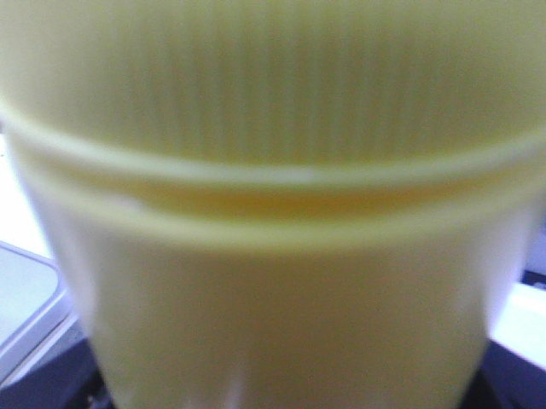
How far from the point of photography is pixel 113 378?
0.07 m

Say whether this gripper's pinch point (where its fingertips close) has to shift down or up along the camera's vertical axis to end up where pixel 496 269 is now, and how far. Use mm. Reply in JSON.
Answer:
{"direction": "down", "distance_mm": 25}

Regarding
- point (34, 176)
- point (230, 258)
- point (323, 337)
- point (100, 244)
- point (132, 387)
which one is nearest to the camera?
point (132, 387)

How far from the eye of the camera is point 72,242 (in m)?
0.28

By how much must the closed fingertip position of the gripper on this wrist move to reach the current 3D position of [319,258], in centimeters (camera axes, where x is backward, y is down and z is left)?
(-1.3, -1.2, -1.2)

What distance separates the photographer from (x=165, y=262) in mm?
165

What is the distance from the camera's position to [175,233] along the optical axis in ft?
0.70

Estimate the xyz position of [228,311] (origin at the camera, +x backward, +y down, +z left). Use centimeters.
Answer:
(-10.2, 2.8, 1.0)

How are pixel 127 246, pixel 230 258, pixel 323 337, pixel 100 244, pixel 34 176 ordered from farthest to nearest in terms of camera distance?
pixel 34 176 > pixel 100 244 > pixel 127 246 > pixel 230 258 > pixel 323 337

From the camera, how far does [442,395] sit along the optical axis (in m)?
0.06

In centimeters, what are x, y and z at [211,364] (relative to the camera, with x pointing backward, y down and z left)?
(-8.5, 3.4, 1.2)

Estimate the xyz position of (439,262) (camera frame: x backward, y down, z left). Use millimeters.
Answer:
(-273, 44, -109)

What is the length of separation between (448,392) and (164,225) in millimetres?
187

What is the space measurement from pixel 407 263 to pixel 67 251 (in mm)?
234

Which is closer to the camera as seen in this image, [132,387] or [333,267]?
[132,387]

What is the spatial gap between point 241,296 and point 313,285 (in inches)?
0.80

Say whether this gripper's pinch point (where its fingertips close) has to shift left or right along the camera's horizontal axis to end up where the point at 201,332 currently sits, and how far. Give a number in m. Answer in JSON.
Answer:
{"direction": "left", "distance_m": 0.017}

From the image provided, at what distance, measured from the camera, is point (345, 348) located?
9.2 centimetres

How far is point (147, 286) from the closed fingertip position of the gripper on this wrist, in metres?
0.04

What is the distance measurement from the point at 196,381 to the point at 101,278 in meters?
0.12

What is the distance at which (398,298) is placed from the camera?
4.61 inches

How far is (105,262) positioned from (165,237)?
0.095 ft

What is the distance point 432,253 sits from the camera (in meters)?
0.27

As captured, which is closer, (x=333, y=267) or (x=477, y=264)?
(x=333, y=267)

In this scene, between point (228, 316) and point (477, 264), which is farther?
point (477, 264)

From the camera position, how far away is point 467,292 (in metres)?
0.28
